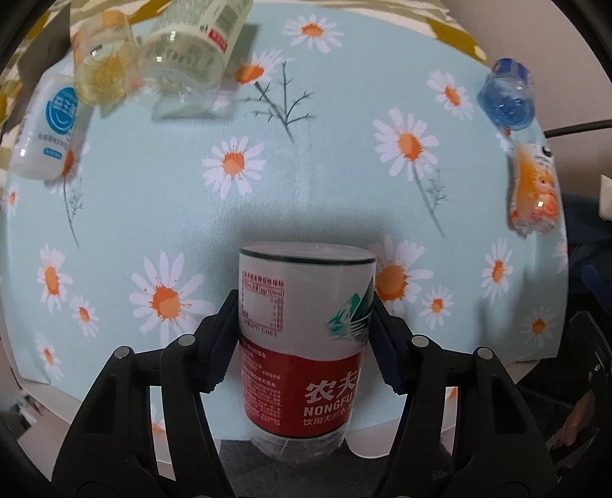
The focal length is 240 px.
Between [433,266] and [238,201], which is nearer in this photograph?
[238,201]

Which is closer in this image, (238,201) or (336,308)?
(336,308)

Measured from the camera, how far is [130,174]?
0.13m

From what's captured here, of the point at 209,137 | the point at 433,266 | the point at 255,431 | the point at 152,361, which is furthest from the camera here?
the point at 433,266

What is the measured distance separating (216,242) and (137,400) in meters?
0.10

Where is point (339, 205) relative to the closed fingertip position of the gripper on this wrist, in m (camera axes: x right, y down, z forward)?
(0.023, -0.054, 0.018)

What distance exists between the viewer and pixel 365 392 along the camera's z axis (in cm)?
14.9

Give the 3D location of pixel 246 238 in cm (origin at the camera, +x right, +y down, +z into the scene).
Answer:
(-3.5, 0.2, 13.9)

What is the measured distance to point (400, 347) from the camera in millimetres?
71

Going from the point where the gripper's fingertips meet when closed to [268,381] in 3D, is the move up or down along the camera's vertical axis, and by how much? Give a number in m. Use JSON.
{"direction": "down", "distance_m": 0.023}

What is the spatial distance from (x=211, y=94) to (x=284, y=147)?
0.223ft

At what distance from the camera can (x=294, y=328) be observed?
76 millimetres

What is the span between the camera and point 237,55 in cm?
13.8

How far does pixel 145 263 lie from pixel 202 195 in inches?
2.38

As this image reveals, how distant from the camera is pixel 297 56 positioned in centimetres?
14.5

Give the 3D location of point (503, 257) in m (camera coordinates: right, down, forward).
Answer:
(0.203, 0.023, 0.176)

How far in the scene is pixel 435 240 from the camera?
6.32 inches

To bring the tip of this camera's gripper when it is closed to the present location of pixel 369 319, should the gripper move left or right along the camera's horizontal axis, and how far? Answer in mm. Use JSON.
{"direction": "right", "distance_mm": 26}

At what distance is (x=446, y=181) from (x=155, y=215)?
21.7 centimetres

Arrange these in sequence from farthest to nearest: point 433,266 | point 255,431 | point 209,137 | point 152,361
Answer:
point 433,266, point 209,137, point 255,431, point 152,361

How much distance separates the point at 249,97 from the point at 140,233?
0.12 metres

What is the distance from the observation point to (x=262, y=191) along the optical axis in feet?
0.46

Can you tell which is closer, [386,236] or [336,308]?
[336,308]

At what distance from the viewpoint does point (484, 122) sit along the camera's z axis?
177 mm

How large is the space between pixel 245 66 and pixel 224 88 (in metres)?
0.03

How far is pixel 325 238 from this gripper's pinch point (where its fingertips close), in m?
0.04

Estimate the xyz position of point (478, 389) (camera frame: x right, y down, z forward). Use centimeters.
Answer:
(5.5, 4.9, 4.6)
